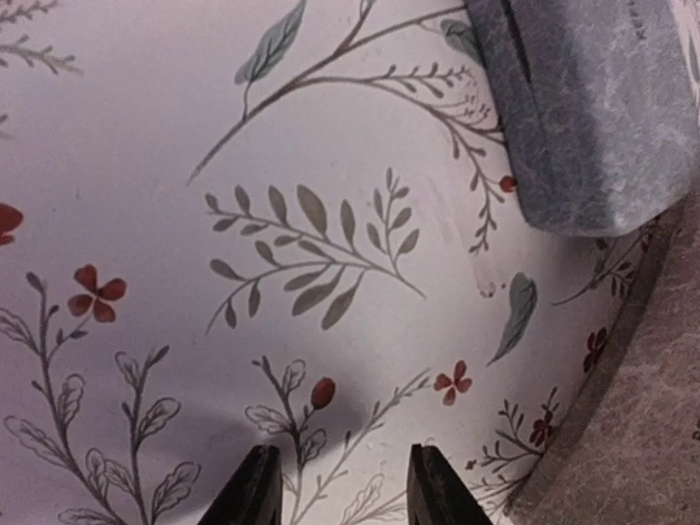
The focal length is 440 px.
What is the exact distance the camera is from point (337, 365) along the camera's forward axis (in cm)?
10.3

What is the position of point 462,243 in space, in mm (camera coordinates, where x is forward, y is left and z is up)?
(114, -30, 5)

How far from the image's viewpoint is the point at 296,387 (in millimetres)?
99

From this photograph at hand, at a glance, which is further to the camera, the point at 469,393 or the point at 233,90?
the point at 469,393

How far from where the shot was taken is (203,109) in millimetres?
84

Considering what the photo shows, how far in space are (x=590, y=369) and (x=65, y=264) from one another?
0.166 meters

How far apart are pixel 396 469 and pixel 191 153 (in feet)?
0.316

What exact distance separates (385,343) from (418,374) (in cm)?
1.4

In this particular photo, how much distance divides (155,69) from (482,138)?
0.084m

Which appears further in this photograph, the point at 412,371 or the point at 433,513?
the point at 412,371

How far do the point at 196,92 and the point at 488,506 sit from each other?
15.2 centimetres

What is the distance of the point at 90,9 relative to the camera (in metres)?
0.071

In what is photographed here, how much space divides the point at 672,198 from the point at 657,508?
0.086m

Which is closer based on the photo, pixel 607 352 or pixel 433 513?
pixel 433 513

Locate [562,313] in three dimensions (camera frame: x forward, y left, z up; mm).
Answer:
(134, -70, -17)

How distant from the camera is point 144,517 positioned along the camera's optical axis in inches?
3.44

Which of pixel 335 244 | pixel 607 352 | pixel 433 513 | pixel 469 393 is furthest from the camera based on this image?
pixel 607 352

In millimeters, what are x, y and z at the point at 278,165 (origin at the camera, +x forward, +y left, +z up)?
(92, 15, 21)

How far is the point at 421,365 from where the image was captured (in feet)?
0.370

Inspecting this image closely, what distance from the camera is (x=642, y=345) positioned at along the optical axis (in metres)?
0.128

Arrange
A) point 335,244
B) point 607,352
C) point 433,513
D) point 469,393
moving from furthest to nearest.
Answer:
point 607,352, point 469,393, point 335,244, point 433,513

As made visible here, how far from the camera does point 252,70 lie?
0.087 meters

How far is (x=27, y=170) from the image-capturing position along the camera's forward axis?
7.1 cm
